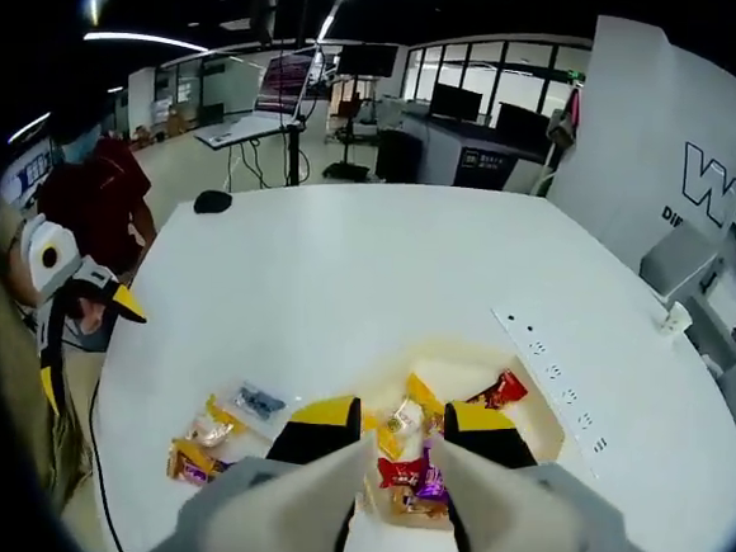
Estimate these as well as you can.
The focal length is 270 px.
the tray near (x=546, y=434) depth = 191 mm
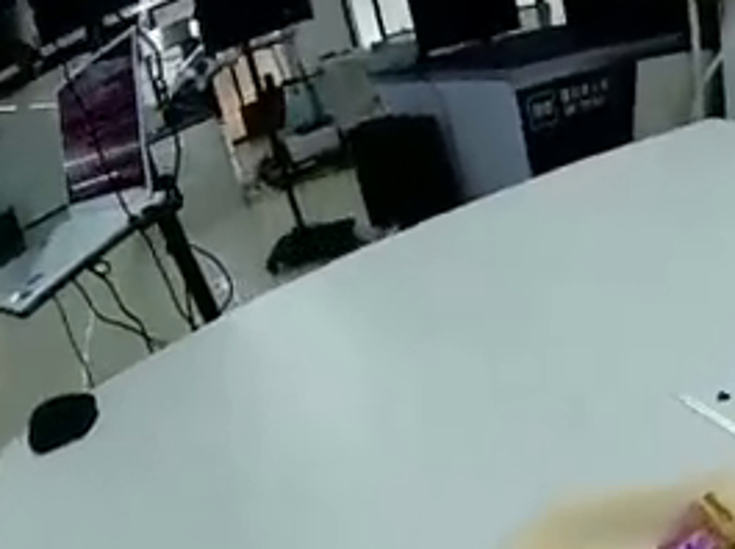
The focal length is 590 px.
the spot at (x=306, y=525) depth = 342 mm
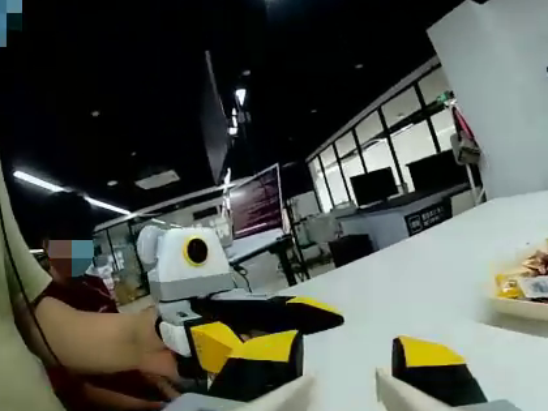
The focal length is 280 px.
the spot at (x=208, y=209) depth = 5823 mm
